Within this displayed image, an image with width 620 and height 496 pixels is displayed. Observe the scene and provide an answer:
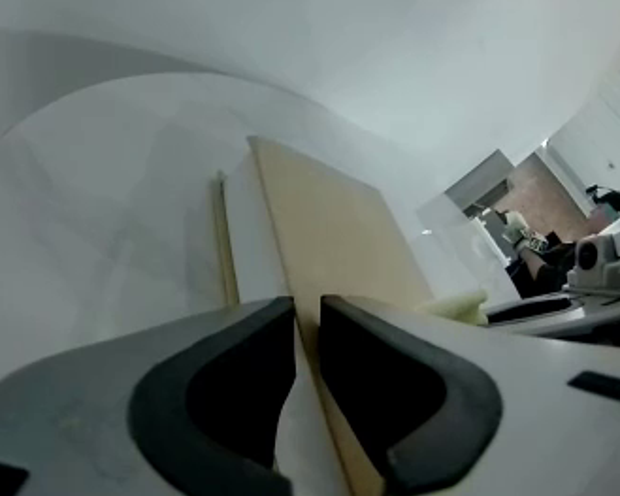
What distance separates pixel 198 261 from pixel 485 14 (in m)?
0.631

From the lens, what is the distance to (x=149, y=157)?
0.516ft

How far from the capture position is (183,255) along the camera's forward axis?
0.150m

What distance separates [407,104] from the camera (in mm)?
552

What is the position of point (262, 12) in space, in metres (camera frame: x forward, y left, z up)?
(0.249, 0.055, 0.266)

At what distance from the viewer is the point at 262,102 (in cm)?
29.7

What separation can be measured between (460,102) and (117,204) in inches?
31.71

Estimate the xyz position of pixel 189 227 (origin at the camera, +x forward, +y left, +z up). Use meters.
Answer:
(0.160, 0.070, 0.010)

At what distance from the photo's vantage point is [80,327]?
102mm

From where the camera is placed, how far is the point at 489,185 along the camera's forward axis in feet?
4.188

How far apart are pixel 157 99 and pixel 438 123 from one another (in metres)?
0.732

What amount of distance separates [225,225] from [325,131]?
0.282 meters

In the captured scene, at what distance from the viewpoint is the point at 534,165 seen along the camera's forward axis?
4.886 meters

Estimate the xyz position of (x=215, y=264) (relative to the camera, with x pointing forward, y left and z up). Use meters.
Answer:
(0.162, 0.053, -0.011)

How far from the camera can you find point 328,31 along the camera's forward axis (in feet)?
1.010

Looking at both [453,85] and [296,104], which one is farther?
[453,85]

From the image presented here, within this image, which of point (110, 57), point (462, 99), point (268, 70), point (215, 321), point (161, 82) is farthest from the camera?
point (462, 99)

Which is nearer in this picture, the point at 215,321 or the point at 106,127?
the point at 215,321

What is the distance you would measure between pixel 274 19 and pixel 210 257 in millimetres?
292

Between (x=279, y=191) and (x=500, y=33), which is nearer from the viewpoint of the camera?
(x=279, y=191)

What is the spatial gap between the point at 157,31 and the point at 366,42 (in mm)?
301

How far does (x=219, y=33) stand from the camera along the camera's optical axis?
0.253 meters

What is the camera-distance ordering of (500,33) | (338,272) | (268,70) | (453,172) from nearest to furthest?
(338,272) < (268,70) < (500,33) < (453,172)
